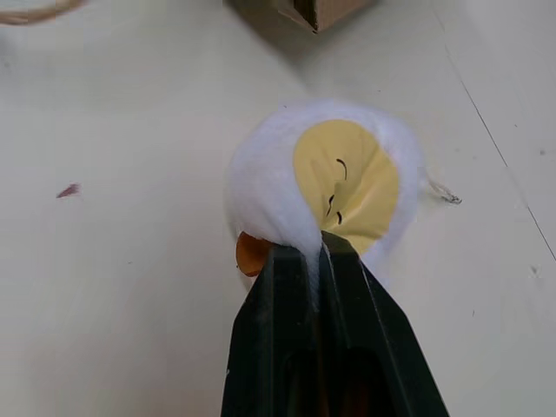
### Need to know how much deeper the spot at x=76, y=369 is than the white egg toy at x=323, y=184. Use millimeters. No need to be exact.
Approximately 21 mm.

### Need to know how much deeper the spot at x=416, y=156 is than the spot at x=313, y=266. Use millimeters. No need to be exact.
Approximately 45 mm.

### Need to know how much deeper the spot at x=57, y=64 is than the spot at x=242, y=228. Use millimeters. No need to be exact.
Approximately 47 mm.

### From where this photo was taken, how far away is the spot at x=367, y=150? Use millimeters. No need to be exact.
Around 109 mm.

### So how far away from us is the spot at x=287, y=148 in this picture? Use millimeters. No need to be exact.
Depth: 95 mm.

